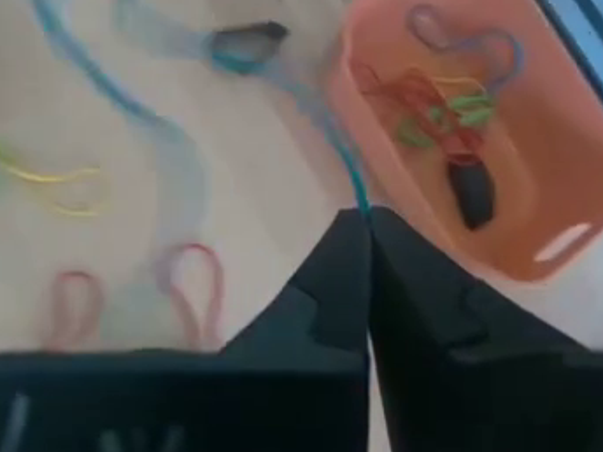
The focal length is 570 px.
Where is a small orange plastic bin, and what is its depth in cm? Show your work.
Position in the image: (560, 160)
Endpoints: (379, 182), (570, 58)
Size in the image = sqrt((570 - 379)^2 + (182 - 58)^2) = 228 px
Physical size ≈ 15.6 cm
Distance = focal length * physical size / size in the image = 570 * 15.6 / 228 = 39.0 cm
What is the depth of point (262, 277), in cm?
35.0
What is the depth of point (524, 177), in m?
0.434
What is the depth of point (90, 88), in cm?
34.7
